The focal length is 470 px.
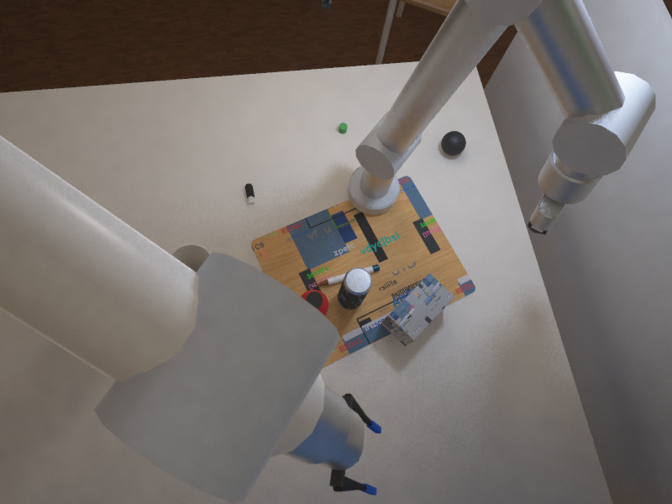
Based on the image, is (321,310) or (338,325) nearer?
(321,310)

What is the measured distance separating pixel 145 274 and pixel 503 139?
4.073 ft

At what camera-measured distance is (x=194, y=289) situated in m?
0.282

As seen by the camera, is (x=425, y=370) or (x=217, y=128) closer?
(x=425, y=370)

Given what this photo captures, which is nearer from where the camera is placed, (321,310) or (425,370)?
(321,310)

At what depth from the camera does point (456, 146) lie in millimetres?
1081

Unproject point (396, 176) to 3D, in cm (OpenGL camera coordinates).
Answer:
(13.4, 16.8, -105.7)

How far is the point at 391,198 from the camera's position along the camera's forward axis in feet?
3.398

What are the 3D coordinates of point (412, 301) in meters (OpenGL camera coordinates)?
(0.148, -0.095, -0.917)

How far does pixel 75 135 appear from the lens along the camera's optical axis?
1.061 meters

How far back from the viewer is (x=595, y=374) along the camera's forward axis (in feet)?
3.460

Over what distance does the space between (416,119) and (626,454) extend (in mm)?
831

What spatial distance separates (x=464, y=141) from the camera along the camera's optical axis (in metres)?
1.085

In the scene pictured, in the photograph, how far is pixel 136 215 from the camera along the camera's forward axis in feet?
3.318

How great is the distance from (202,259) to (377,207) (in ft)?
1.257

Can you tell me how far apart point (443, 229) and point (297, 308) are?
833mm

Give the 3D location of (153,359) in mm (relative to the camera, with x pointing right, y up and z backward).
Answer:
(-101, -59, -261)

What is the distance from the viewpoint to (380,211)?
1041mm

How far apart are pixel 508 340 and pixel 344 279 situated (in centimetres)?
39.3

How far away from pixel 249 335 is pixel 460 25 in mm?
466

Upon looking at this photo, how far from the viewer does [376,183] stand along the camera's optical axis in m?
0.966
